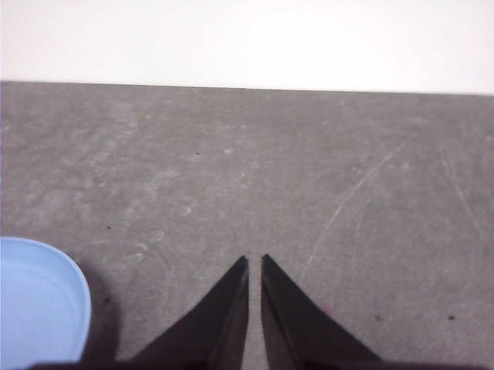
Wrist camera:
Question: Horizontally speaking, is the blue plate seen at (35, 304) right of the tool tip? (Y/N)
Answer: N

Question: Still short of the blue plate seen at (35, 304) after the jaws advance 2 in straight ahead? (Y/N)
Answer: Y

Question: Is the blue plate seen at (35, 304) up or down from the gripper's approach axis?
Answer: down

